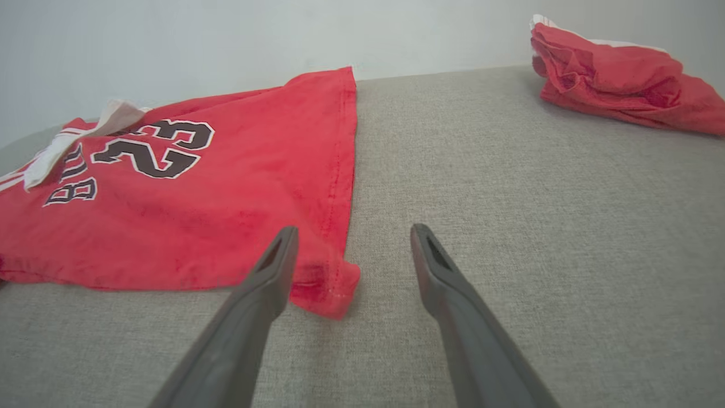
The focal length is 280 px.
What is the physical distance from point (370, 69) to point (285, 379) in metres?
0.58

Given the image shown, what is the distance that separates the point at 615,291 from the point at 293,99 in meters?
0.32

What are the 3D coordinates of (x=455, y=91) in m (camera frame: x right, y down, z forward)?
(0.109, -0.130, 0.332)

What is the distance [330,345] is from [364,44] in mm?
567

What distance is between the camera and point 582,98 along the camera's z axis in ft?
0.78

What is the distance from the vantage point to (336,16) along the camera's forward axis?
1.746 feet

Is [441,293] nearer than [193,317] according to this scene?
Yes

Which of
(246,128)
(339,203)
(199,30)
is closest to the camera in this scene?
(339,203)

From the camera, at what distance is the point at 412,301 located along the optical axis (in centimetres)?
14.1

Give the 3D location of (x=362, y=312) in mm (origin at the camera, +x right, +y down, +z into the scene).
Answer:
(0, 56, 140)

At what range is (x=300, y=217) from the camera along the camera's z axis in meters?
0.17

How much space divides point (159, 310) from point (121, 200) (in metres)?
0.11

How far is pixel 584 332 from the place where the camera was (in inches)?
4.70

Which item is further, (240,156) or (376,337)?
(240,156)

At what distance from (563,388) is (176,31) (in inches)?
29.89

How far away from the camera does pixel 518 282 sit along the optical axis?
141 mm

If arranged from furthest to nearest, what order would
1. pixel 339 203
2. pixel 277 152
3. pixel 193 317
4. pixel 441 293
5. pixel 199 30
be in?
pixel 199 30, pixel 277 152, pixel 339 203, pixel 193 317, pixel 441 293

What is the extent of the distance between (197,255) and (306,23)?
1.714 feet

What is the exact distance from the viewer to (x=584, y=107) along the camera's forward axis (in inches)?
9.79

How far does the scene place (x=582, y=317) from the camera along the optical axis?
125mm

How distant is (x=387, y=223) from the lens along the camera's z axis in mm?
181

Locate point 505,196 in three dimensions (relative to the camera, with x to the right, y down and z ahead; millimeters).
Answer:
(96, -5, 186)
